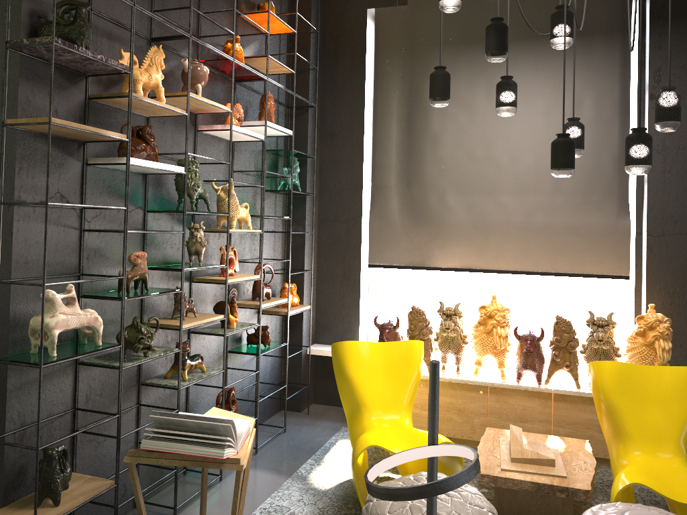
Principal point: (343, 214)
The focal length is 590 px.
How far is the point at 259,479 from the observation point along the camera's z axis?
12.7ft

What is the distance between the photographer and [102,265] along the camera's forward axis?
124 inches

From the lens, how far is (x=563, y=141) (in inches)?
123

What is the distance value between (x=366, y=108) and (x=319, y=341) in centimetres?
223

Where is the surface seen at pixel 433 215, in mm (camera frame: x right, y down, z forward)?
(795, 9, 5225)

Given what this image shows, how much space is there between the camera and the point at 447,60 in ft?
17.2

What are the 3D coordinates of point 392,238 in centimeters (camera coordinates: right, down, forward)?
(45, 22, 537)

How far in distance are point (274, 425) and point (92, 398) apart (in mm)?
2141

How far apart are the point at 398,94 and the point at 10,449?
13.2ft

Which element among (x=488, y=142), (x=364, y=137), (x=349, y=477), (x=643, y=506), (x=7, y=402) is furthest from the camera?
(x=364, y=137)

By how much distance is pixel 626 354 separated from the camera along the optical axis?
13.7 ft

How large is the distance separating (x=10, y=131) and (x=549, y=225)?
3.96 m

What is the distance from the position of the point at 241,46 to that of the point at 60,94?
191 cm

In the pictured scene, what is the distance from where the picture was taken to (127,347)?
9.96 feet

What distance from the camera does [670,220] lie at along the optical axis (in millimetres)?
4465

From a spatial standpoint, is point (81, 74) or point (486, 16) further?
point (486, 16)

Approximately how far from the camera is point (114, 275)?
2923 mm

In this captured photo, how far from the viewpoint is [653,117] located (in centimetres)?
452

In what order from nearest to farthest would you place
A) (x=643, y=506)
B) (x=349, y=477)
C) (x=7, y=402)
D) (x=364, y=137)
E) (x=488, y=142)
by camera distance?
(x=7, y=402)
(x=643, y=506)
(x=349, y=477)
(x=488, y=142)
(x=364, y=137)

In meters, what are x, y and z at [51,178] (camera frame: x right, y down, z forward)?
(-1.39, -0.17, 2.82)

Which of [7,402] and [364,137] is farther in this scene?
[364,137]

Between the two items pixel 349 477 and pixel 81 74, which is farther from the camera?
pixel 349 477

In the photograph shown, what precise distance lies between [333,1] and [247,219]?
2562 mm
